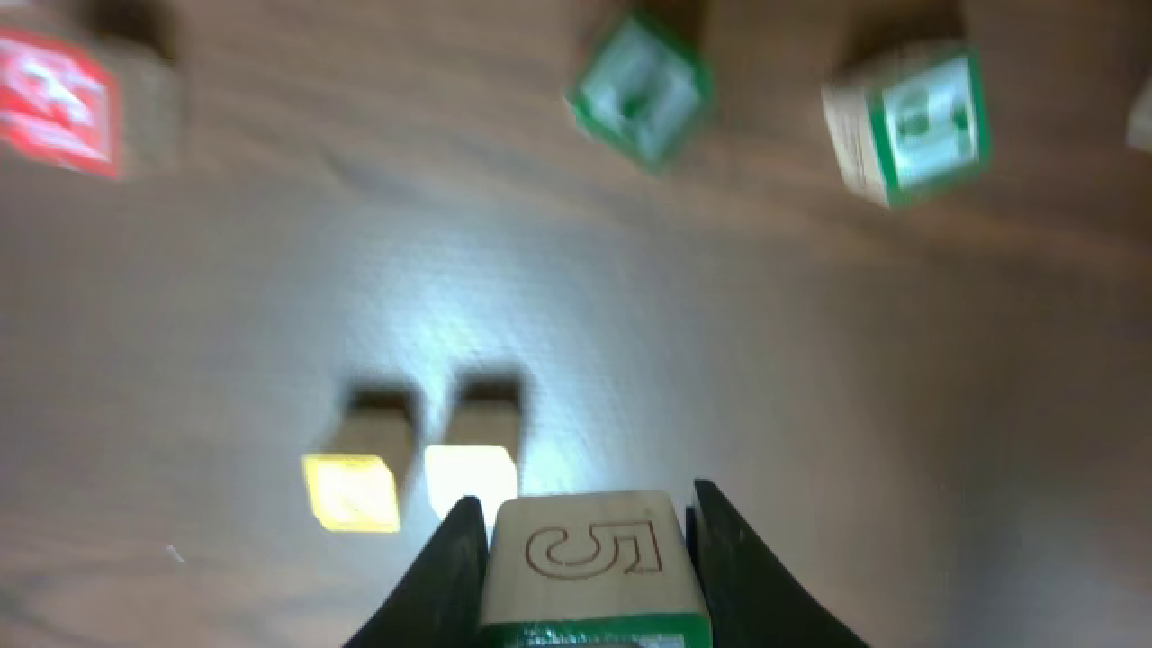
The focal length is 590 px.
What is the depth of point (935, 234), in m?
0.20
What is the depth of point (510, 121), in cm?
19.0
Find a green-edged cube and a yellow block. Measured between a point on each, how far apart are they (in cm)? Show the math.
Green-edged cube: pixel (641, 92), depth: about 15.8 cm
Yellow block: pixel (350, 479), depth: about 21.2 cm
Difference in the image plane: about 15.6 cm
Depth difference = 21.2 - 15.8 = 5.4 cm
Straight-line distance = sqrt(difference in the image plane^2 + depth difference^2) = sqrt(15.6^2 + 5.4^2) = 16.5 cm
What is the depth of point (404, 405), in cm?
23.3
